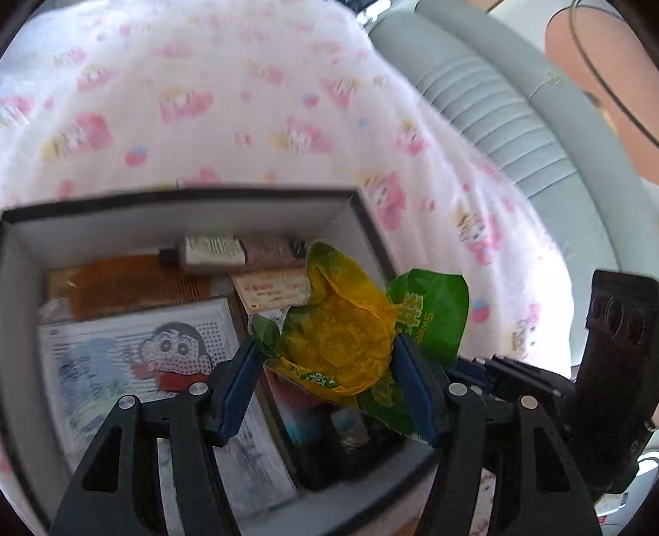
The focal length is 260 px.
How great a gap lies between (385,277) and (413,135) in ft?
1.140

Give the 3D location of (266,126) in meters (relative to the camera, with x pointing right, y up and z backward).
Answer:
(-0.083, 0.189, -0.304)

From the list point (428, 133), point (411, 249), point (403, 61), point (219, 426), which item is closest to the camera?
point (219, 426)

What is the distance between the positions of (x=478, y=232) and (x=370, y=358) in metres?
0.338

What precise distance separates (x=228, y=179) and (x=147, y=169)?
0.299 feet

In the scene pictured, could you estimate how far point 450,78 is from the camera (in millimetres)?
649

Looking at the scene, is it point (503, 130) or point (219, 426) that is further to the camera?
point (503, 130)

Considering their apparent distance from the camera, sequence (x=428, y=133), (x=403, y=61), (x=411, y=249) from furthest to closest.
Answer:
1. (x=403, y=61)
2. (x=428, y=133)
3. (x=411, y=249)

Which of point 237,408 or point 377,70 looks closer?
point 237,408

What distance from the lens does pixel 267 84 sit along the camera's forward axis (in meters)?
0.339

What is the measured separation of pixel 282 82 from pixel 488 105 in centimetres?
66.1

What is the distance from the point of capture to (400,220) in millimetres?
331

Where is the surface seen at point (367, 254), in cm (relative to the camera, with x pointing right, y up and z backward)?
(3.2, 1.1, -22.1)

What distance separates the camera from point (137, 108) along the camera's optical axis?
21.7cm

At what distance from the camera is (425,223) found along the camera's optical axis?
1.127 feet

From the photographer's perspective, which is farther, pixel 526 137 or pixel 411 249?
pixel 526 137

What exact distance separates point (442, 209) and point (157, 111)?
42.3cm

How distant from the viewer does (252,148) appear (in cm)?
28.0

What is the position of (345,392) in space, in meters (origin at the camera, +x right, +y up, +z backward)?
(0.007, -0.055, -0.107)

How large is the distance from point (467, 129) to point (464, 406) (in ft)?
2.723

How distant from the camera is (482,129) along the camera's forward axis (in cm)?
60.9

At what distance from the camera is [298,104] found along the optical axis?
0.347 meters

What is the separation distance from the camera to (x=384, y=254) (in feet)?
0.724
